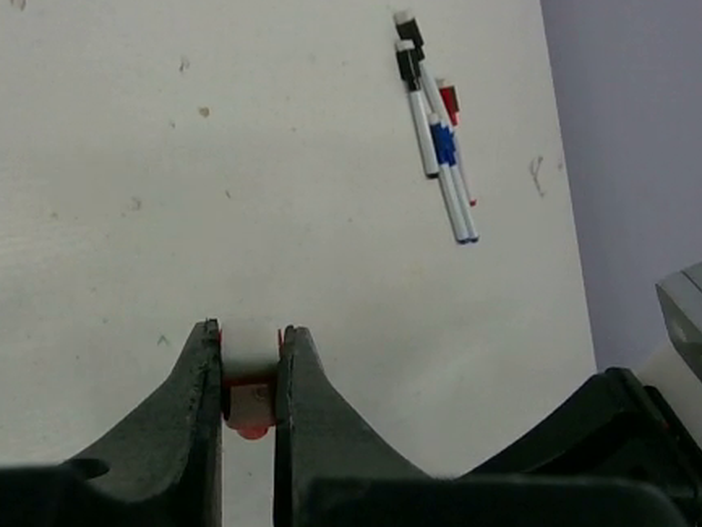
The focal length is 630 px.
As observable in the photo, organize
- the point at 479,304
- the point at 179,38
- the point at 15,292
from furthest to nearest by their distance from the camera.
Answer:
1. the point at 479,304
2. the point at 179,38
3. the point at 15,292

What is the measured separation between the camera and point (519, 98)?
0.67 metres

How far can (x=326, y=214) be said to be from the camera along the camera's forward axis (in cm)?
41.4

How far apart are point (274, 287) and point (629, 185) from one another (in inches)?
21.73

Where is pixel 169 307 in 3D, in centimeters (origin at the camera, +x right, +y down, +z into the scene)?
(-9.1, 2.2, 31.3)

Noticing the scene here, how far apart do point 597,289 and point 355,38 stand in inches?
19.71

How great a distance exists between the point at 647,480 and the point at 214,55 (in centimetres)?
28.9

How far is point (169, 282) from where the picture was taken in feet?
1.03

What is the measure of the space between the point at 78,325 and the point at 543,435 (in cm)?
20.4

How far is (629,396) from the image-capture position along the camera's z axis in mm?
257

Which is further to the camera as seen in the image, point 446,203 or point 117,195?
point 446,203

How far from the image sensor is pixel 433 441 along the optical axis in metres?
0.49

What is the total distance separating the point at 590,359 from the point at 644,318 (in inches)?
3.32

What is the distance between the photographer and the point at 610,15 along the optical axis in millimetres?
747

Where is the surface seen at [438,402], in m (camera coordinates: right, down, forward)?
(0.066, 0.107, 0.499)

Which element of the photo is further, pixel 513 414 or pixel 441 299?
pixel 513 414

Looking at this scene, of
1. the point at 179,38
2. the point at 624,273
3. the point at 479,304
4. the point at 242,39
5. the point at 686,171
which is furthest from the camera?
the point at 624,273

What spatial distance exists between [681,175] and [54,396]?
27.53 inches

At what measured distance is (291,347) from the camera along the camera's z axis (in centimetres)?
12.7

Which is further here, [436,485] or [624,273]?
[624,273]

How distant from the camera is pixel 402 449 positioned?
459 millimetres

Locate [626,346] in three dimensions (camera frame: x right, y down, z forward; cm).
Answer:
(33.2, 9.9, 79.5)

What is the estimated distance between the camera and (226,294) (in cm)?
34.3
